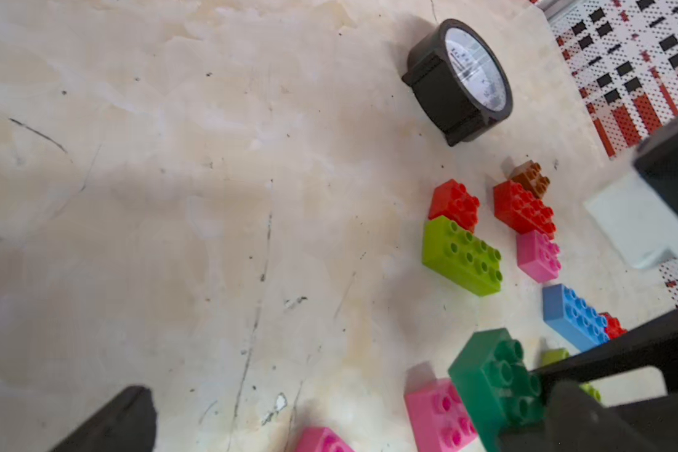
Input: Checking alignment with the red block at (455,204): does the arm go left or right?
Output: Right
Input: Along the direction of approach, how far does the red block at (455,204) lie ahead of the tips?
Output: 20.7 cm
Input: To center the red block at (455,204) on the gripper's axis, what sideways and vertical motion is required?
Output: 8.1 cm right, 7.5 cm down
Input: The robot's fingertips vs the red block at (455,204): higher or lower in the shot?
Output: Lower
